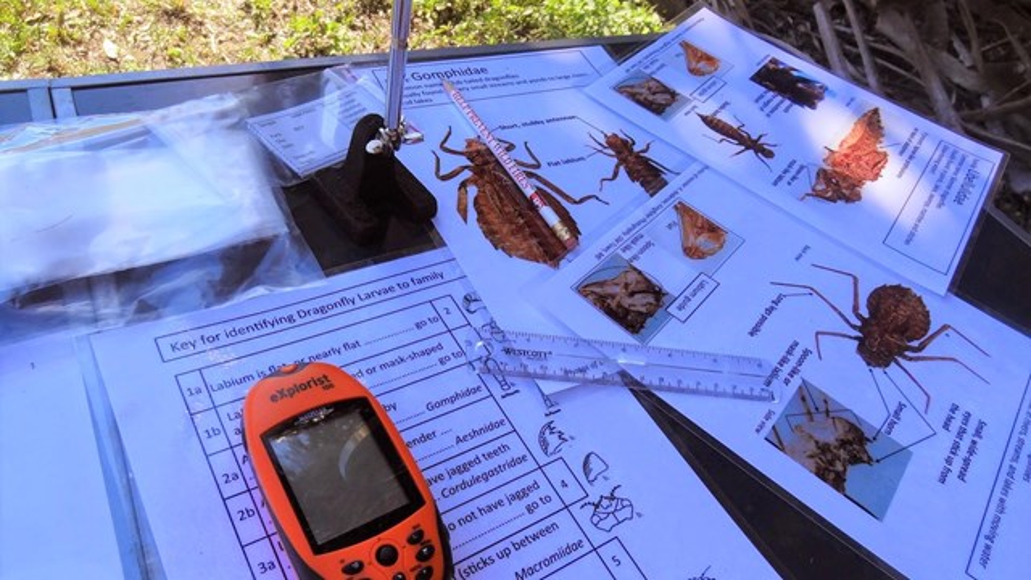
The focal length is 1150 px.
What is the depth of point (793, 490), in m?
0.560
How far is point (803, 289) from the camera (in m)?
0.648
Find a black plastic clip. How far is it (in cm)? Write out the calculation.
Location: (371, 187)
Edges: (343, 160), (414, 223)
Size in pixels = sqrt((414 - 343)**2 + (223 - 160)**2) = 95 px
Real size ~ 4.9 cm
Depth = focal length * real size / size in pixels = 1150 * 4.9 / 95 = 59.3 cm
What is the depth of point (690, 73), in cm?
76.4
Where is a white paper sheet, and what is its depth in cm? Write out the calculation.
Location: (806, 142)
Edges: (635, 55), (973, 223)
Size in pixels = sqrt((973 - 635)**2 + (223 - 55)**2) = 377 px
Real size ~ 24.2 cm
Depth = focal length * real size / size in pixels = 1150 * 24.2 / 377 = 73.8 cm
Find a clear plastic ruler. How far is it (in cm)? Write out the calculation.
Location: (619, 364)
Edges: (467, 348), (777, 384)
Size in pixels = sqrt((777 - 467)**2 + (384 - 348)**2) = 312 px
Real size ~ 15.7 cm
Depth = focal length * real size / size in pixels = 1150 * 15.7 / 312 = 57.9 cm
